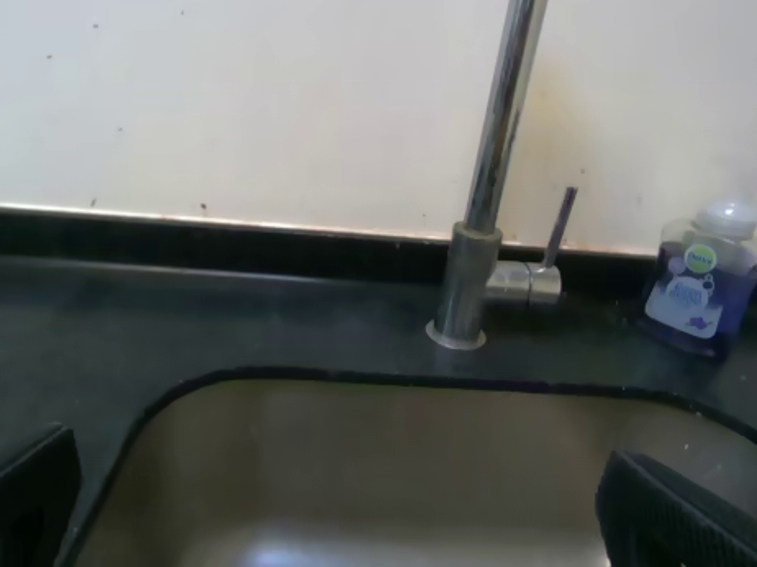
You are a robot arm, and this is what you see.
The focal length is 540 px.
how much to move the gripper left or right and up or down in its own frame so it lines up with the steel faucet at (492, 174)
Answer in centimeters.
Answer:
10.0 centimeters right and 3.6 centimeters down
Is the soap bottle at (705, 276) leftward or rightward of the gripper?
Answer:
right
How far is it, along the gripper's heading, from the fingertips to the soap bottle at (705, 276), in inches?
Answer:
approximately 12.3 inches
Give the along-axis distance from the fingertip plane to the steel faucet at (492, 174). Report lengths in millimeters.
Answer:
approximately 291 millimeters
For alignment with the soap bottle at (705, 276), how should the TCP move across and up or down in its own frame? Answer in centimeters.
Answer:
28.8 centimeters right and 12.5 centimeters down
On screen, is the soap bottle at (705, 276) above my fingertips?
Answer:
yes
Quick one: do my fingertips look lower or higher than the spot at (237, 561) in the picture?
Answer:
higher
